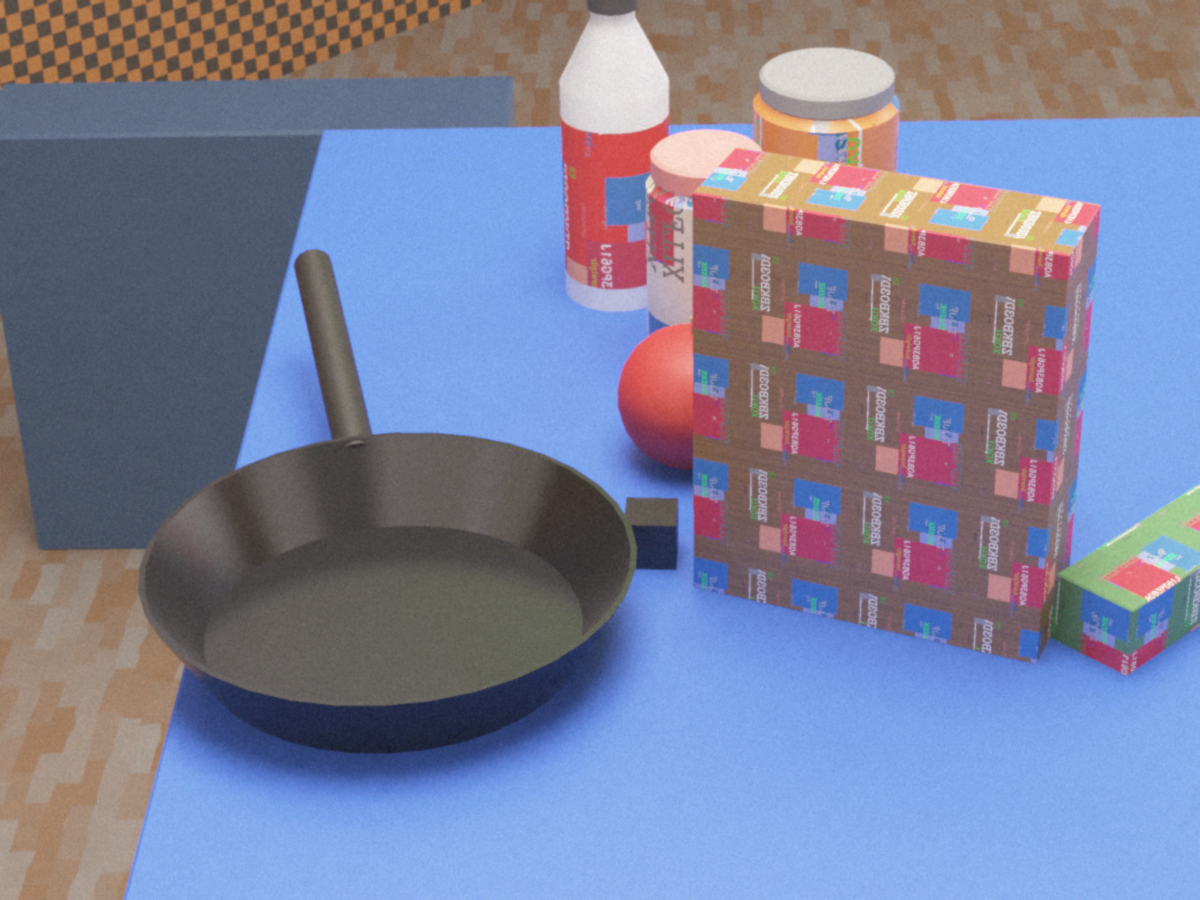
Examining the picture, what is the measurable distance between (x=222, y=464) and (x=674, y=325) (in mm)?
1528

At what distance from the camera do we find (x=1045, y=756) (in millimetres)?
1161

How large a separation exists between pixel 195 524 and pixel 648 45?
1.357ft

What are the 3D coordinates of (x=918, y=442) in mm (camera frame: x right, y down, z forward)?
(148, -3, 1188)

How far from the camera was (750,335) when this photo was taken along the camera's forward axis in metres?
1.197

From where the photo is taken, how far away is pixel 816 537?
48.74 inches

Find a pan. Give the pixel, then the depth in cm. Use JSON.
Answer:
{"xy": [385, 573], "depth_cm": 129.5}

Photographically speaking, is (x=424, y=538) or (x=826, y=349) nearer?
(x=826, y=349)

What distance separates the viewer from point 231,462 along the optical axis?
111.42 inches

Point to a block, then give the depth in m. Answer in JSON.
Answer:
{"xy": [654, 531], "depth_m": 1.288}

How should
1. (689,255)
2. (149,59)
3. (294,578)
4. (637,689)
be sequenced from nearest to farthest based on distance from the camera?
(637,689), (294,578), (689,255), (149,59)

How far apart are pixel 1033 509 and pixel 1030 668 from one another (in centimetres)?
8.7

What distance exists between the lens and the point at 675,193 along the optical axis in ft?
4.568

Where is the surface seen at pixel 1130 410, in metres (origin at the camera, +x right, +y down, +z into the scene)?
(0.297, -0.022, 1.428)

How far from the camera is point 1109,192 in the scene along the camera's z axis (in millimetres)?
1673

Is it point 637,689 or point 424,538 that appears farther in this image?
point 424,538

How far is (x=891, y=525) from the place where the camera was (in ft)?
3.991

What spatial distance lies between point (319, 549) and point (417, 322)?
0.847ft

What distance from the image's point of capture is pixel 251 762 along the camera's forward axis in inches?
46.04
